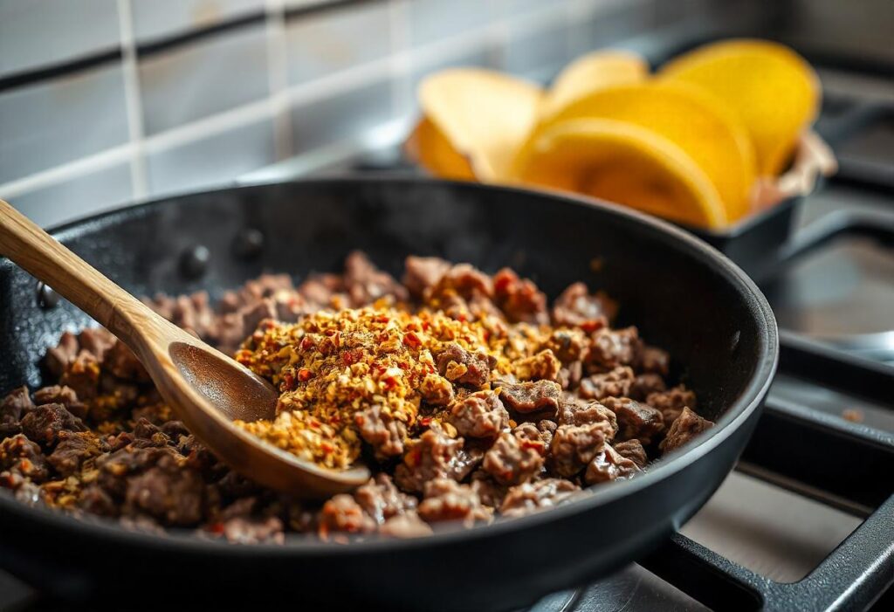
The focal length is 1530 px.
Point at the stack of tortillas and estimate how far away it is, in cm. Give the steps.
Pixel: (636, 129)
Edges: (417, 126), (828, 151)
Span in pixels = √((828 - 417)² + (151 - 126)²) = 412 px
Actual span ≈ 23.9 cm
Depth = focal length × actual span / span in pixels = 1530 × 23.9 / 412 = 88.8 cm
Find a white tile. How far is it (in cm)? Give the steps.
Pixel: (202, 78)
Edges: (142, 104), (266, 51)
Span in pixels = √((266 - 142)² + (104 - 51)²) = 135 px
Actual span ≈ 7.4 cm
Depth = focal length × actual span / span in pixels = 1530 × 7.4 / 135 = 83.9 cm
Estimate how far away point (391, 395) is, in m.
0.616
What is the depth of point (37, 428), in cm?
64.3
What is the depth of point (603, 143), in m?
0.816
